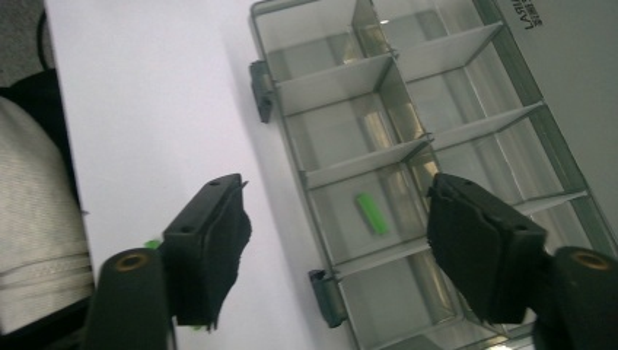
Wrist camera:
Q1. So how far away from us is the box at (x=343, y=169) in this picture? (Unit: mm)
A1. Close to 162 mm.

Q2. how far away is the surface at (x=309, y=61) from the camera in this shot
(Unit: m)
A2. That's 0.207 m.

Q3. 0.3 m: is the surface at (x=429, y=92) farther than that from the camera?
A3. nope

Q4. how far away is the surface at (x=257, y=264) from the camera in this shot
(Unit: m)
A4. About 0.181 m.

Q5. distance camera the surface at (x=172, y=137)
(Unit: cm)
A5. It's roughly 19.6 cm from the lens.

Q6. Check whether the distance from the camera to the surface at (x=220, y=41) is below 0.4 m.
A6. yep

